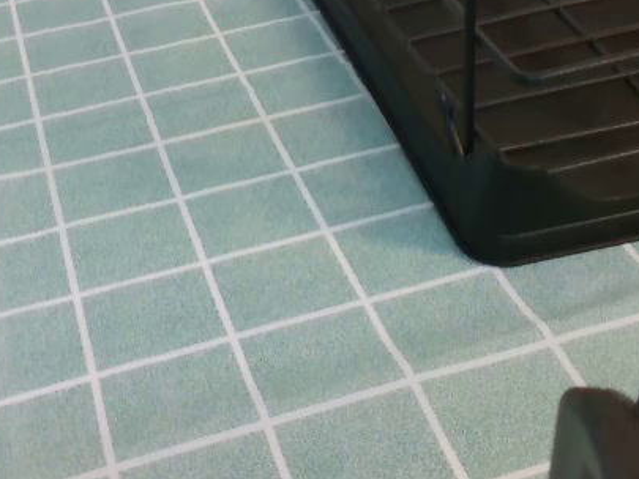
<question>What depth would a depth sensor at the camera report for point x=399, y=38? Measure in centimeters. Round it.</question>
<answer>40 cm</answer>
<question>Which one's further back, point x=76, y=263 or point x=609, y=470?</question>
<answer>Point x=76, y=263</answer>
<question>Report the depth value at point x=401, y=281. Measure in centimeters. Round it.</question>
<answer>34 cm</answer>
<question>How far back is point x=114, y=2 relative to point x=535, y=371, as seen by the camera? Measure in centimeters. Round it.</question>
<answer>20 cm</answer>
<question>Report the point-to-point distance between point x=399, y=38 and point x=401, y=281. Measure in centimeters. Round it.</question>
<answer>11 cm</answer>
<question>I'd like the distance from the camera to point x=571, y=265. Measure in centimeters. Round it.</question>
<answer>34 cm</answer>
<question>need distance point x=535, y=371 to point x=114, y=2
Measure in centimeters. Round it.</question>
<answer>32 cm</answer>
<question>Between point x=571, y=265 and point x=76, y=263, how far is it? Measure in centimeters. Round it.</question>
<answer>18 cm</answer>
